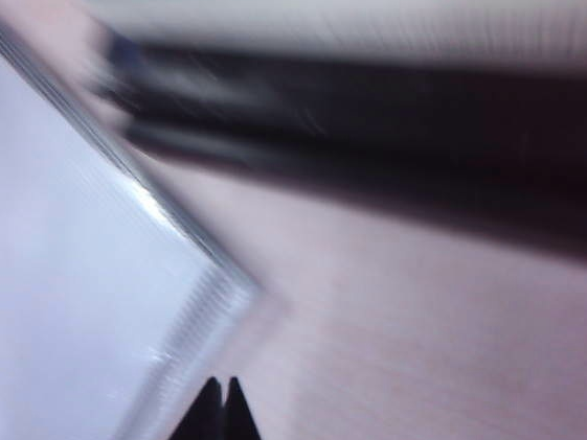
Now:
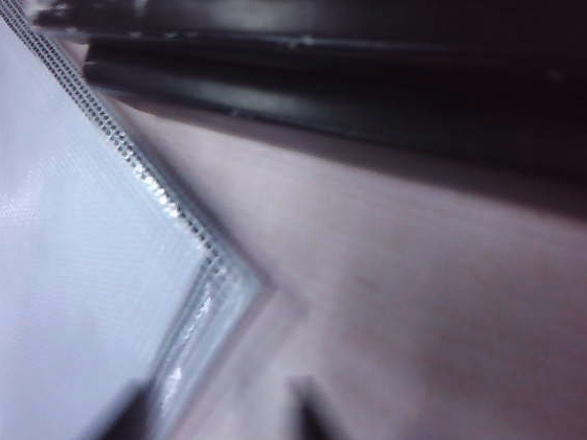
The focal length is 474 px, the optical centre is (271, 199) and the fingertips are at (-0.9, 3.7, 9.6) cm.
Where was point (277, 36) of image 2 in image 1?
[298, 123]
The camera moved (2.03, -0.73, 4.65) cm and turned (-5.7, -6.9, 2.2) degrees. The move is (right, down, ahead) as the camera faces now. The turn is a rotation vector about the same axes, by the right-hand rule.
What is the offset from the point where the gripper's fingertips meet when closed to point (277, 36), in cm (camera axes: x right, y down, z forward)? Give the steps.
Match in image 1: (298, 123)
Lens distortion: small
Corrected for the turn = (298, 123) rotated by (5.7, 6.9, -2.2) degrees = (353, 70)
Shift in x = 353 − 277 = 76 px
Pixels from centre = 353 − 271 = 82 px
Depth = (focal length × move right − pixels from centre × move ahead) / shift = (474 × 2.03 − 82 × 4.65) / 76 = (962.22 − 381.3) / 76 = 580.92 / 76 = 7.6 cm
Right of the camera = (x − centre x) × depth / focal length = (277 − 271) × 7.6 / 474 = 0.1 cm
Down from the camera = (y − centre y) × depth / focal length = (36 − 199) × 7.6 / 474 = -2.6 cm
Offset = (right, down, depth) − fingertips = (0.1, -2.6, 7.6) − (-0.9, 3.7, 9.6) = (1.0, -6.3, -2.0) cm
Is that point where the fingertips would close? no
